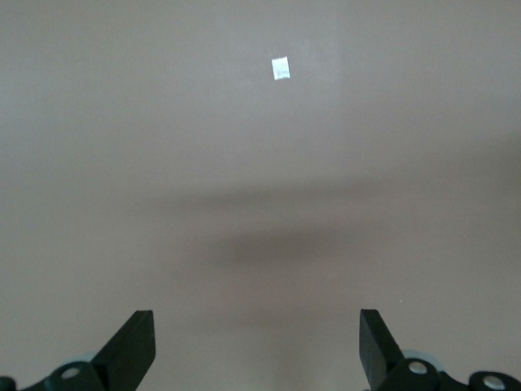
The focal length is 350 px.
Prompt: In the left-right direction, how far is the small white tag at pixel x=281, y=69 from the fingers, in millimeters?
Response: Right: 13 mm

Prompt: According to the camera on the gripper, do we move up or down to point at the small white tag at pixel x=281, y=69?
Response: Up

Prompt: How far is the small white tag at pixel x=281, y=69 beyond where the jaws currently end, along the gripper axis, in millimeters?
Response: 386 mm

